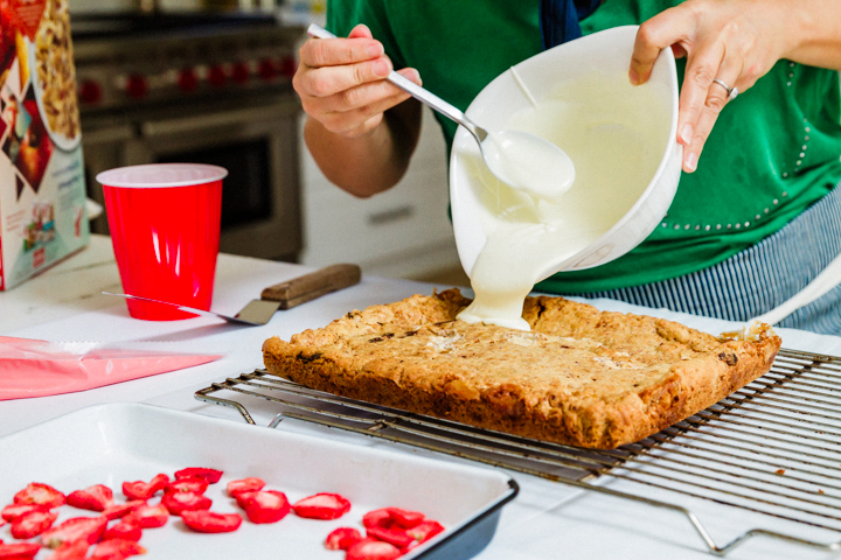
Quick one: how much further out is the metal spoon @ (499, 145) than the sliced strawberry @ (75, 531)? No need to be exact.
It's 0.23m farther away.
The red plastic cup @ (165, 233) and the sliced strawberry @ (75, 531): distance? No need to be exact.
Just about 0.34m.
i need the depth for the metal spatula
No need to be exact.
It's roughly 1.01m from the lens.
Need depth of the white ceramic bowl from the camera. No need to be exact.
The white ceramic bowl sits about 0.91m away.
